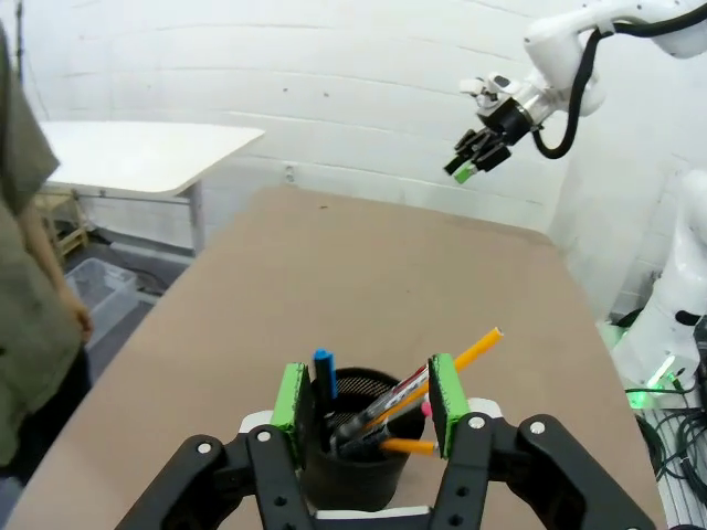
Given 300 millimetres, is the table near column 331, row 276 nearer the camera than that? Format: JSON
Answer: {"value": false}
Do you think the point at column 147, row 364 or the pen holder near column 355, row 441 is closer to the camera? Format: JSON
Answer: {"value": "pen holder near column 355, row 441"}
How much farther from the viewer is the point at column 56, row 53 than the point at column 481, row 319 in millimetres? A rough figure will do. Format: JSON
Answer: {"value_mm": 1031}
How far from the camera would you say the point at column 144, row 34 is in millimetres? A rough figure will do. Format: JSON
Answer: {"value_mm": 1477}
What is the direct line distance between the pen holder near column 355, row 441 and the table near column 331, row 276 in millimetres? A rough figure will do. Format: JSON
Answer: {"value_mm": 316}
